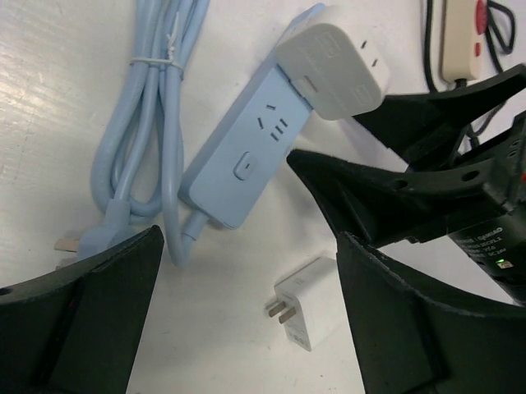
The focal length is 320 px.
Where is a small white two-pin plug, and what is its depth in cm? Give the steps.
Position in the image: (306, 312)
Edges: (289, 274), (336, 327)
Span in pixels = sqrt((336 - 289)^2 + (327 - 274)^2) = 71 px
Physical span: about 5.8 cm
Distance from the camera = focal length * physical span / span in pixels = 320 * 5.8 / 71 = 26.1 cm
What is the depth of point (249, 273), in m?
0.246
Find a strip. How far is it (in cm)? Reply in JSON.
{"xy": [239, 157], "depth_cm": 20.1}
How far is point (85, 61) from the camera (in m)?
0.170
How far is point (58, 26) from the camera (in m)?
0.162
